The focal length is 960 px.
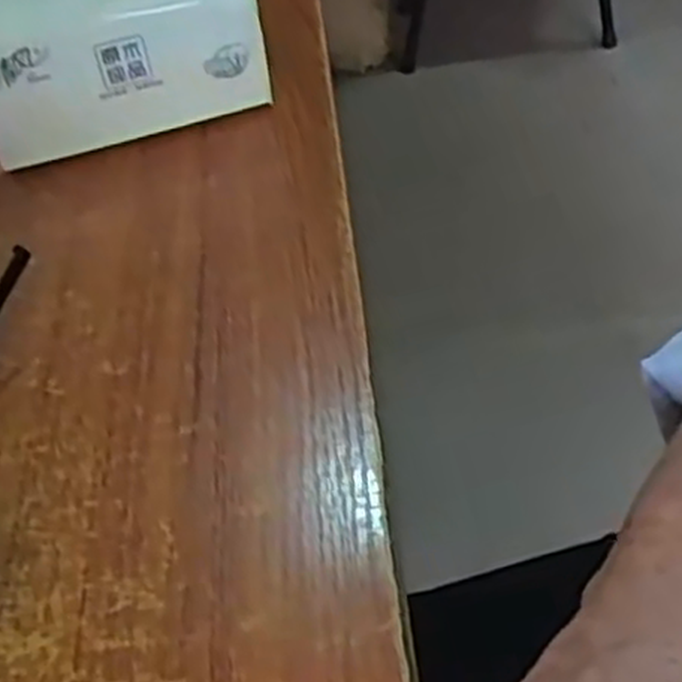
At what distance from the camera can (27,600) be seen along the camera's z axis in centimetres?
29.8

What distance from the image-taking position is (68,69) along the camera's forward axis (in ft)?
1.397

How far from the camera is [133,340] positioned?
373 millimetres

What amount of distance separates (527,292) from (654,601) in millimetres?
1871

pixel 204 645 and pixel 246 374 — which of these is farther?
pixel 246 374

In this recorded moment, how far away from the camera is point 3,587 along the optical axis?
30.1 centimetres

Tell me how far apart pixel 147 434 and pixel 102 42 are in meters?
0.190

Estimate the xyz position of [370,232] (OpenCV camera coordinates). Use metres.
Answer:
(0.056, -0.209, 1.843)

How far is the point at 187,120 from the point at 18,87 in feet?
0.262

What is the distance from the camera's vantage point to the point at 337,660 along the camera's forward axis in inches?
10.90

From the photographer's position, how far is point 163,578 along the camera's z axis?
299 mm

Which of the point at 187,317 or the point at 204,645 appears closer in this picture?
the point at 204,645

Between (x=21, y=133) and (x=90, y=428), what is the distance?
169 millimetres

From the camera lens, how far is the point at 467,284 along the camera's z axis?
1995 mm

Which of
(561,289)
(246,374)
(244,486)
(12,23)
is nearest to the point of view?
(244,486)

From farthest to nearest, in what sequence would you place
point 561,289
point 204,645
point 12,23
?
point 561,289, point 12,23, point 204,645

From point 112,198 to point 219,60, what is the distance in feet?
0.266

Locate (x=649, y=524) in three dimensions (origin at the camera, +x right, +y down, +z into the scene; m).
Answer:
(0.071, 0.042, 0.222)

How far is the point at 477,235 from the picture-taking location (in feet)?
6.282

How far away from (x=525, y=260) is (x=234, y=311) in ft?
5.474

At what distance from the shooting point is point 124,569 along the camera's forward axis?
0.996 ft

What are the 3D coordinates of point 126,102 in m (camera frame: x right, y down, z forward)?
(-0.101, -0.112, 0.445)

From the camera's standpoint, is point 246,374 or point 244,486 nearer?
point 244,486
